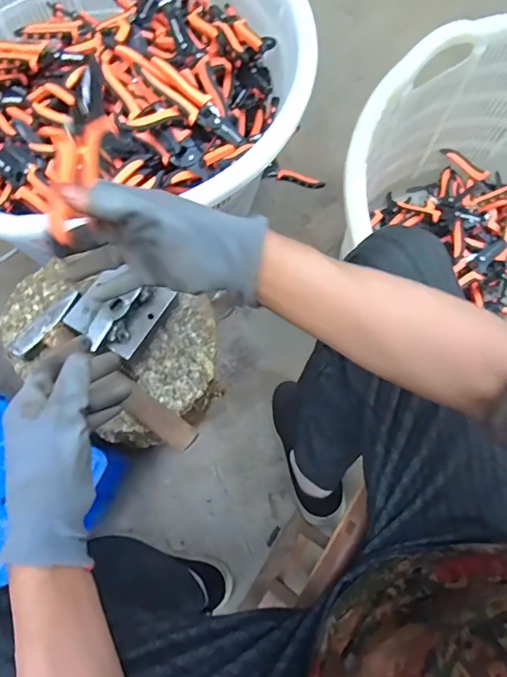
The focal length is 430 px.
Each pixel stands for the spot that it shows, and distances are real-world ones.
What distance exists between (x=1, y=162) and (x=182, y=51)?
30.2 centimetres

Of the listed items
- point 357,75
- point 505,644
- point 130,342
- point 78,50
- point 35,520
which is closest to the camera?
point 505,644

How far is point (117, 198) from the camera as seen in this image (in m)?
0.268

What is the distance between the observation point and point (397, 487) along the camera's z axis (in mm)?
429

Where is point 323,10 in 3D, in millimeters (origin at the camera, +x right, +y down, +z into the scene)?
(176, -832, 1093)

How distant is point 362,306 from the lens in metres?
0.285

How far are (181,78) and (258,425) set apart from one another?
0.556 metres

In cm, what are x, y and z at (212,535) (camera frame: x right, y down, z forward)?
(-7.0, 33.3, 71.9)

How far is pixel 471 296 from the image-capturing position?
2.739 ft

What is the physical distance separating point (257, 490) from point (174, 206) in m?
0.597

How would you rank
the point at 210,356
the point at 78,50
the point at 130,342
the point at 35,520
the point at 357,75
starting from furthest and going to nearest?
the point at 357,75
the point at 78,50
the point at 210,356
the point at 130,342
the point at 35,520

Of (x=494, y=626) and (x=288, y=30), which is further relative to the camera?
(x=288, y=30)

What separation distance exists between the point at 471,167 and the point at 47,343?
2.748 feet

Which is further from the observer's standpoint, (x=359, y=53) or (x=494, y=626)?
(x=359, y=53)

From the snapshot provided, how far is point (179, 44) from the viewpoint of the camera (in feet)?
1.979

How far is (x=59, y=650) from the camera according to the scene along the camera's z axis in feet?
0.827

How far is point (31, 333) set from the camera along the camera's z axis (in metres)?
0.436

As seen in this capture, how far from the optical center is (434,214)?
32.18 inches

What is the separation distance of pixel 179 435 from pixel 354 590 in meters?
0.213

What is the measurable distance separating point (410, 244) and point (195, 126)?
370mm

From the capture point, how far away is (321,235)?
0.917 m

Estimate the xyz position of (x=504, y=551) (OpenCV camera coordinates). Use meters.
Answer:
(0.221, 0.188, 0.387)

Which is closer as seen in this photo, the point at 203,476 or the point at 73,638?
the point at 73,638
